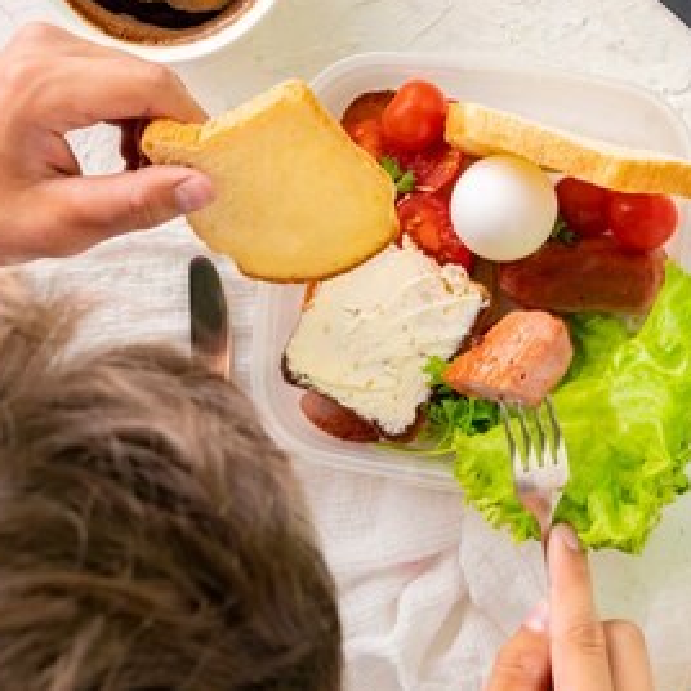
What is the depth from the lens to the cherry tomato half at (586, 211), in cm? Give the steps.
Opposite edges: (582, 181), (582, 237)
True span parallel to the image plane ≈ 2.9 cm
Apparent span = 237 - 181 = 56 px
Focal length ≈ 1540 px
Distance = focal length * true span / apparent span = 1540 * 2.9 / 56 = 79.8 cm
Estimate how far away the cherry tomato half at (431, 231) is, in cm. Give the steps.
Opposite edges: (433, 193), (470, 270)
True span parallel to the image plane ≈ 4.4 cm
Apparent span = sqrt((470 - 433)^2 + (270 - 193)^2) = 85 px
Distance = focal length * true span / apparent span = 1540 * 4.4 / 85 = 79.7 cm
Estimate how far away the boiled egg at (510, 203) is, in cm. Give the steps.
Opposite edges: (449, 210), (558, 210)
True span parallel to the image plane ≈ 5.3 cm
Apparent span = 558 - 449 = 109 px
Distance = focal length * true span / apparent span = 1540 * 5.3 / 109 = 74.9 cm
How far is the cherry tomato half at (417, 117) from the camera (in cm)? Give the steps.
Opposite edges: (413, 78), (413, 154)
True span parallel to the image plane ≈ 3.8 cm
Apparent span = 154 - 78 = 76 px
Distance = focal length * true span / apparent span = 1540 * 3.8 / 76 = 77.0 cm
